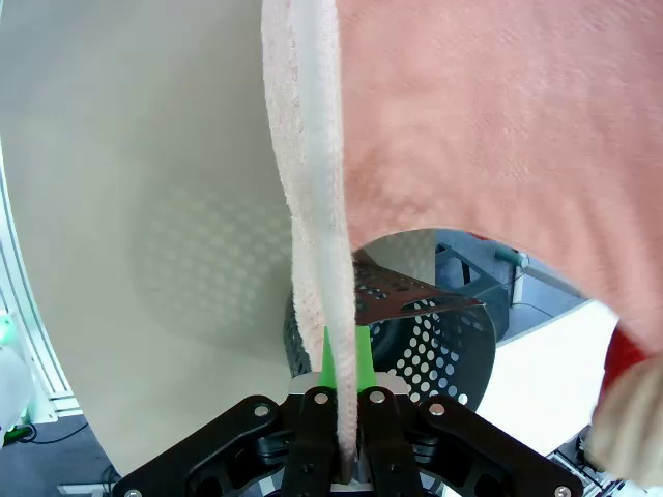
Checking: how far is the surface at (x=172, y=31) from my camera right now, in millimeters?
I'd say 370 millimeters.
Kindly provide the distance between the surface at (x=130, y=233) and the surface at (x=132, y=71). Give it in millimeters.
My estimate is 201 millimeters.
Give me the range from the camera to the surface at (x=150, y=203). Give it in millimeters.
422 millimeters, roughly.
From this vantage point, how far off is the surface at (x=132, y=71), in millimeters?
I'd estimate 368 millimeters.
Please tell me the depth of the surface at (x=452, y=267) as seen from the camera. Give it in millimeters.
About 1614 millimeters from the camera.
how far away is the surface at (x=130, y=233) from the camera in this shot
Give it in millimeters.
Maybe 422 millimeters.
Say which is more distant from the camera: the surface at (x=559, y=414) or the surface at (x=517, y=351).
The surface at (x=559, y=414) is further.
